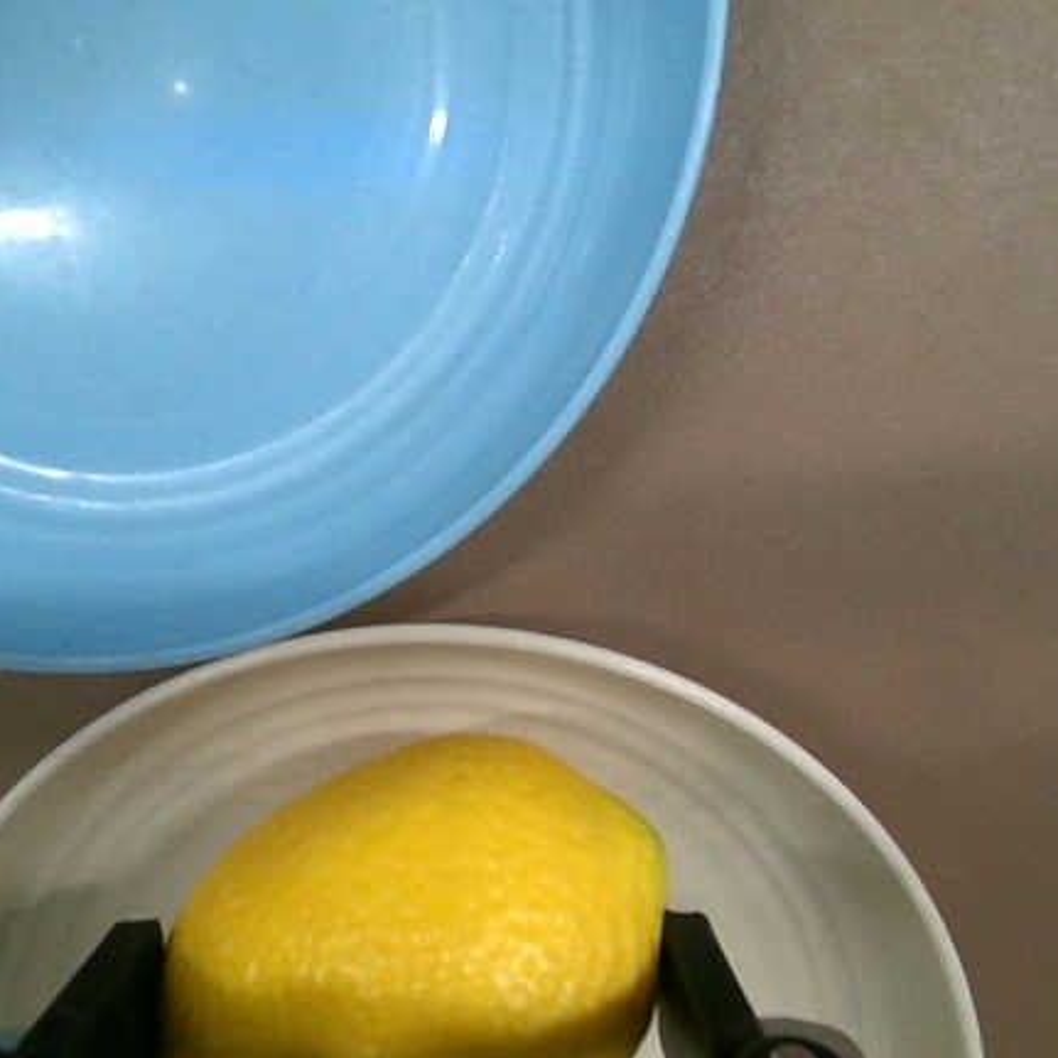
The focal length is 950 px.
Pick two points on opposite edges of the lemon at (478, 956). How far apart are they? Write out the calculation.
Physical span ≈ 7.2 cm
Endpoints: (168, 956), (656, 956)
Span in pixels = 656 - 168 = 488 px
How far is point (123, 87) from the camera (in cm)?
15.4
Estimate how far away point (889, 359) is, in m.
0.165
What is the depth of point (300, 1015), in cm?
12.6
